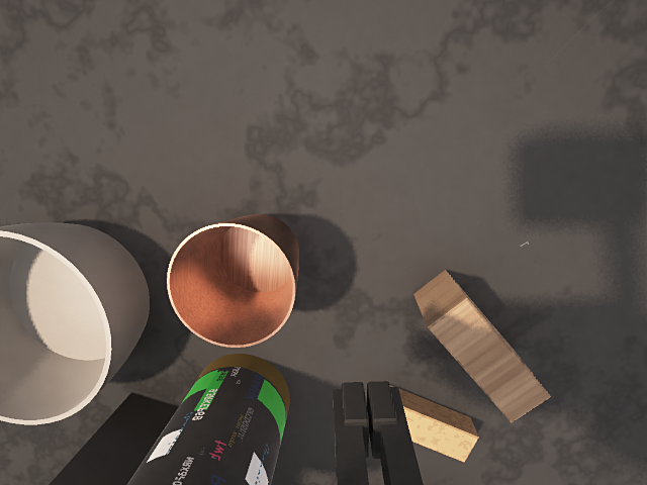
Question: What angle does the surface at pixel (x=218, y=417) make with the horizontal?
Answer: 90 degrees

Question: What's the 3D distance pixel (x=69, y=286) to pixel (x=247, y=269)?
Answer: 10.4 cm

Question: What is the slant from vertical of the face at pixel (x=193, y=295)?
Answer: 5 degrees

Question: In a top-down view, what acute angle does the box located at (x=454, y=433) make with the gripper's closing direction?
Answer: 24 degrees

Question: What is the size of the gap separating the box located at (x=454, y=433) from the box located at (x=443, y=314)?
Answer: 2.7 cm

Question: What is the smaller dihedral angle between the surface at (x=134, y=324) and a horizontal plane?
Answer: 83 degrees

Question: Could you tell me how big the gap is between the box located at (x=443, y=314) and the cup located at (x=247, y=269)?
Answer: 5.9 cm

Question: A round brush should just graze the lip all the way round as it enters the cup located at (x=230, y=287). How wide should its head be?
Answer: 5.0 cm

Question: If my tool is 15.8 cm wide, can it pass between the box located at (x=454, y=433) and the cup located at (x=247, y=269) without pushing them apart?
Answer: No

